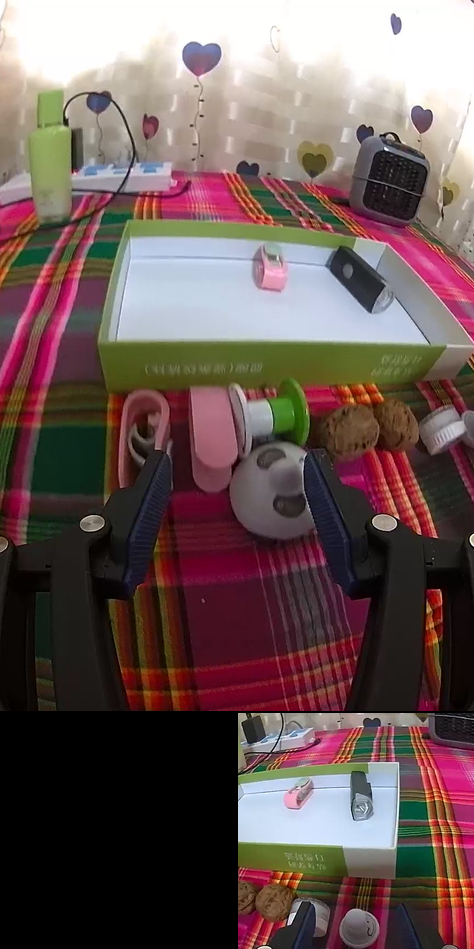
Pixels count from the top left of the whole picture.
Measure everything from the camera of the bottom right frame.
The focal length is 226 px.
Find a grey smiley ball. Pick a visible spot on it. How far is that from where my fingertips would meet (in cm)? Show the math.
Where the fingertips would meet: pixel (356, 913), depth: about 12.9 cm
Grey smiley ball: pixel (359, 928), depth: about 13.2 cm
Ahead = object depth - fingertip depth = 13.2 - 12.9 = 0.3 cm
Right of the fingertips: about 0.2 cm
Down from the fingertips: about 1.1 cm
Total distance = sqrt(ahead^2 + right^2 + down^2) = sqrt(0.3^2 + 0.2^2 + 1.1^2) = 1.2 cm
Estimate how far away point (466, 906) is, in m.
0.149
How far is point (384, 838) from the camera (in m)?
0.209
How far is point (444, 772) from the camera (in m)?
0.293
